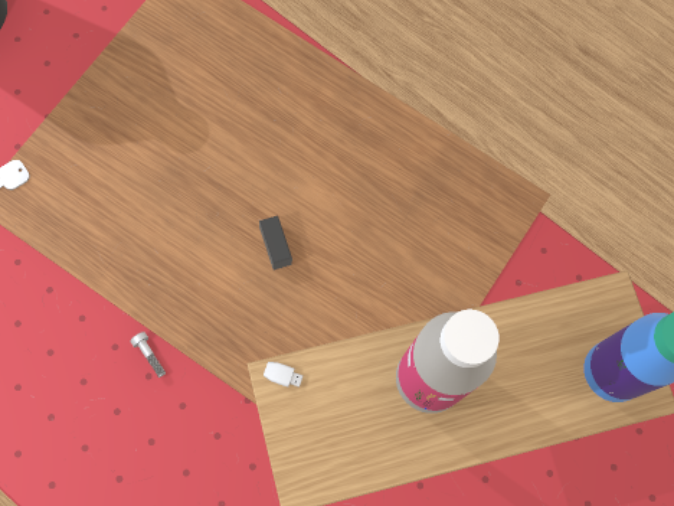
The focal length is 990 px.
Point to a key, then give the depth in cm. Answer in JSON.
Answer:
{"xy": [7, 179], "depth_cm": 91.4}

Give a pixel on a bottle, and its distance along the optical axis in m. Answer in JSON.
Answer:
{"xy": [448, 361], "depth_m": 0.556}

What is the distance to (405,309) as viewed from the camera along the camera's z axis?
2.980ft

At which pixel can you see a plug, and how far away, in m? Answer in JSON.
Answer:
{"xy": [282, 374], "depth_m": 0.669}

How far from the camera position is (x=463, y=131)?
1.72 meters

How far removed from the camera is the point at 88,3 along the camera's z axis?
3.203 ft

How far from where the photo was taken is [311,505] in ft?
2.14

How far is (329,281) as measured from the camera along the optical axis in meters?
0.91

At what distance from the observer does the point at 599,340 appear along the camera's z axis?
69.5 cm

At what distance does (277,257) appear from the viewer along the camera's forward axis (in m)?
0.89

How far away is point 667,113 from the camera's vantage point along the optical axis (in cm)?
175.2
